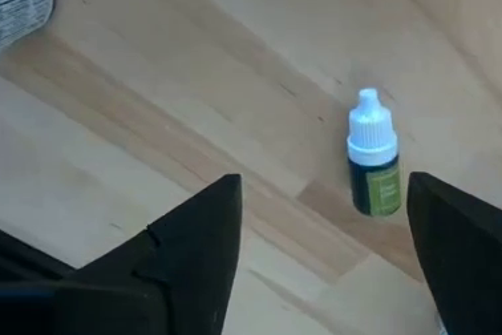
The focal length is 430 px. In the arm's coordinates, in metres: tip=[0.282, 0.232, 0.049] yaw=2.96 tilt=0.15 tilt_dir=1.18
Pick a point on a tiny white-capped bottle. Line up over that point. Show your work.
Tiny white-capped bottle: at (373, 168)
Where the gripper would land: (326, 100)
Gap right in the image ≈ 0.018 m
Gap up in the image ≈ -0.018 m
Image right, in the arm's axes = (cos(yaw), sin(yaw)) = (cos(2.96), sin(2.96)) = (-0.984, 0.181)
Image up, in the arm's axes = (-sin(yaw), cos(yaw)) = (-0.181, -0.984)
Move = gap right × image right + gap up × image up = 0.018 × (-0.984, 0.181) + (-0.018) × (-0.181, -0.984) = (-0.014, 0.021) m
Target = tip + move = (0.282, 0.232) + (-0.014, 0.021) = (0.268, 0.253) m
Length of the move = √((-0.014)² + 0.021²) = 0.025 m
Lined up before the move (within 0.02 m)? 0.025 ≥ 0.02, so no
